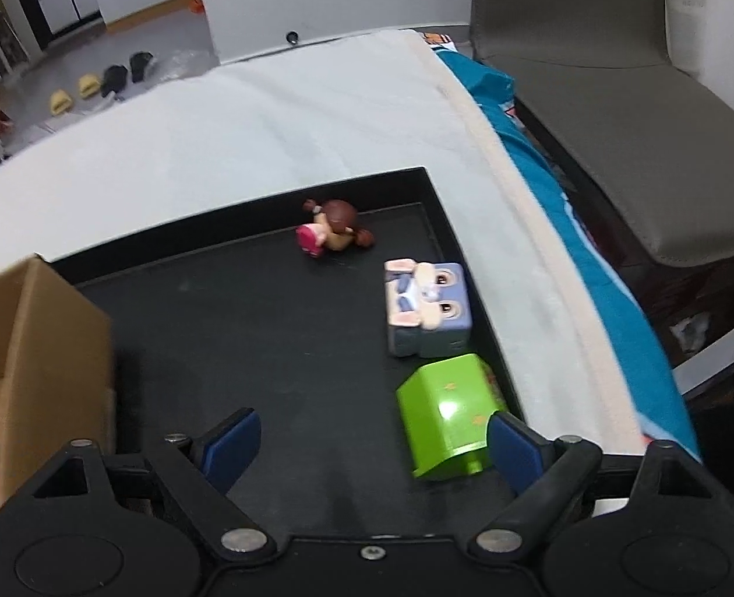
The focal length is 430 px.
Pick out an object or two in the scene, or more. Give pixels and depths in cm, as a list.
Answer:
- black tray (244, 323): 27.4 cm

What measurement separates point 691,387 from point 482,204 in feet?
1.327

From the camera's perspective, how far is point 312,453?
0.743ft

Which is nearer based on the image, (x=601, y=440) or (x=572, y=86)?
(x=601, y=440)

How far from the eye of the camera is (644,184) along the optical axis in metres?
0.352

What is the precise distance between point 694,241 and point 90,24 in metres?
3.334

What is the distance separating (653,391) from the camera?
0.221 meters

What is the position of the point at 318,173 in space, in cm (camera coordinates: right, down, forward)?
(-3.9, -10.2, 34.6)

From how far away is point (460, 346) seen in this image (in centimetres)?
24.1

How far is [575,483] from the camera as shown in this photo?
0.228 feet

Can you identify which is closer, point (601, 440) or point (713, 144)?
point (601, 440)

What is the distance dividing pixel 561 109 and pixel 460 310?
1.141ft

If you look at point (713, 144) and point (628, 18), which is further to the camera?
point (628, 18)

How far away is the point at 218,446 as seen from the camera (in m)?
0.094

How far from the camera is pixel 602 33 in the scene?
52.8 cm

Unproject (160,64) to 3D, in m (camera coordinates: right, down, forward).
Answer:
(-0.726, -0.827, 1.248)

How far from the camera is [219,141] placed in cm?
39.4

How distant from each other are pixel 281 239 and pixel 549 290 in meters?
0.188
